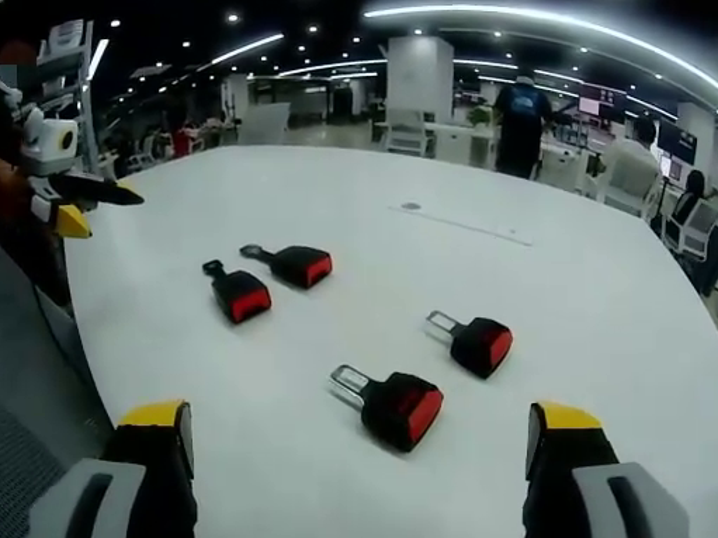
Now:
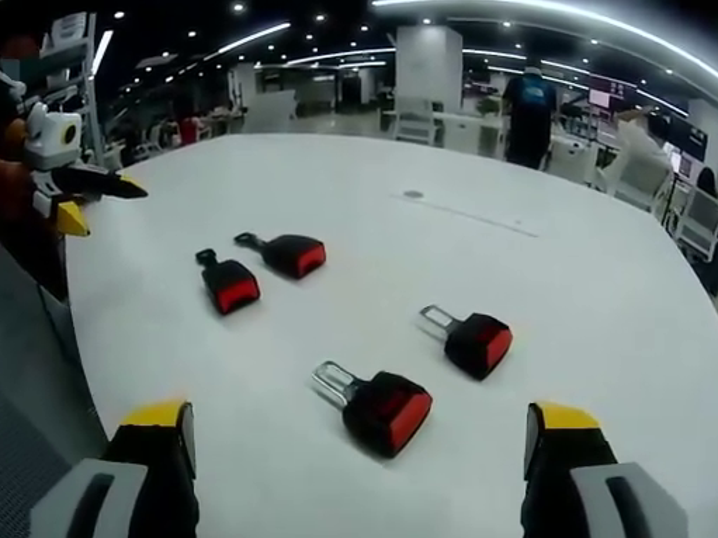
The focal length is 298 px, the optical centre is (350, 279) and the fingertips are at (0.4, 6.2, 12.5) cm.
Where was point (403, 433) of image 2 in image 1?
[419, 428]
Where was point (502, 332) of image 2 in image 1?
[503, 334]
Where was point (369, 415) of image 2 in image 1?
[389, 411]
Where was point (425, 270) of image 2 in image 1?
[426, 278]
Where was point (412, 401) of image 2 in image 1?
[426, 398]
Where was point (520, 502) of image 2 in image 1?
[522, 501]
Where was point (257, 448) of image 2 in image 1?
[277, 449]
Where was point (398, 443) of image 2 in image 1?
[414, 437]
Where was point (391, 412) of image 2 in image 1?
[408, 408]
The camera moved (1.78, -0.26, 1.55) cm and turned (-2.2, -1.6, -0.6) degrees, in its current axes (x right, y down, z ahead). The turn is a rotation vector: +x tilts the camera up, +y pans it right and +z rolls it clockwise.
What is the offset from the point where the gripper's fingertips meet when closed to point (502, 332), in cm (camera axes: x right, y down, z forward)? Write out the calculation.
Match in image 1: (503, 334)
Lens distortion: too large to triangulate
Depth by eye ~ 23.2 cm
Right of the camera ~ 13.2 cm
Down from the camera ~ 4.6 cm
From the fingertips = (right, down, depth) - fingertips = (13.2, 4.6, 23.2) - (0.4, 6.2, 12.5) = (12.8, -1.6, 10.7) cm
Would the fingertips close on that exact spot? no
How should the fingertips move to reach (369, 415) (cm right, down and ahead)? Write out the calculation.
Match in image 1: (389, 411)
Lens distortion: small
Corrected for the turn = (389, 411) rotated by (2.2, 1.6, 0.6) degrees = (395, 398)
Shift in x = 395 - 369 = 26 px
Pixels from centre = 395 - 350 = 45 px
Depth = (focal length * move right - pixels from centre * move ahead) / shift = (298 * 1.78 - 45 * 1.55) / 26 = (530.44 - 69.75) / 26 = 460.69 / 26 = 17.7 cm
Right of the camera ~ 1.2 cm
Down from the camera ~ 8.7 cm
From the fingertips = (right, down, depth) - fingertips = (1.2, 8.7, 17.7) - (0.4, 6.2, 12.5) = (0.8, 2.5, 5.2) cm
Would the fingertips close on that exact spot? no
